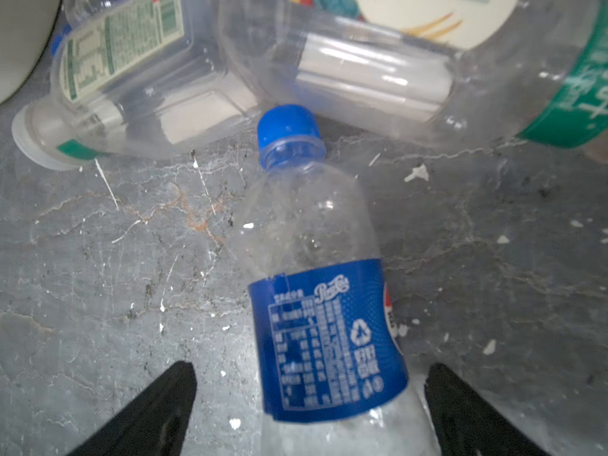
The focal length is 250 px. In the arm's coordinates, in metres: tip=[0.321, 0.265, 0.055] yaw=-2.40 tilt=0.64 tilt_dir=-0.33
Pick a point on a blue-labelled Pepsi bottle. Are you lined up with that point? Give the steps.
Blue-labelled Pepsi bottle: pixel (317, 316)
Going straight down, the gripper lands at: (307, 373)
Gap right in the image ≈ 0.009 m
Gap up in the image ≈ 0.023 m
Image right, in the arm's axes = (cos(yaw), sin(yaw)) = (cos(-2.40), sin(-2.40)) = (-0.737, -0.675)
Image up, in the arm's axes = (-sin(yaw), cos(yaw)) = (0.675, -0.737)
Move = gap right × image right + gap up × image up = 0.009 × (-0.737, -0.675) + 0.023 × (0.675, -0.737) = (0.009, -0.023) m
New position = tip + move = (0.321, 0.265) + (0.009, -0.023) = (0.330, 0.242) m
Length of the move = √(0.009² + (-0.023)²) = 0.025 m
Lined up (within 0.02 m)? 0.025 ≥ 0.02, so no
